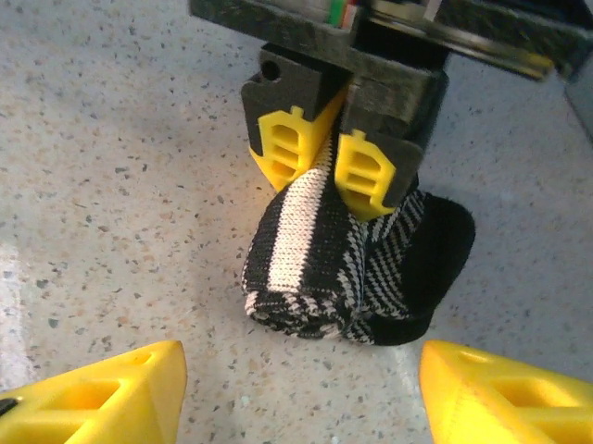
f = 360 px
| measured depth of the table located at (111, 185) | 0.164 metres |
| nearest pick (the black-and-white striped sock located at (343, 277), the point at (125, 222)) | The black-and-white striped sock located at (343, 277) |
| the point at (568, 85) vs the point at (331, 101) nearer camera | The point at (331, 101) |
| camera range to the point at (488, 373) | 0.072 metres |
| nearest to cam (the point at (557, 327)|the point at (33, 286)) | The point at (33, 286) |
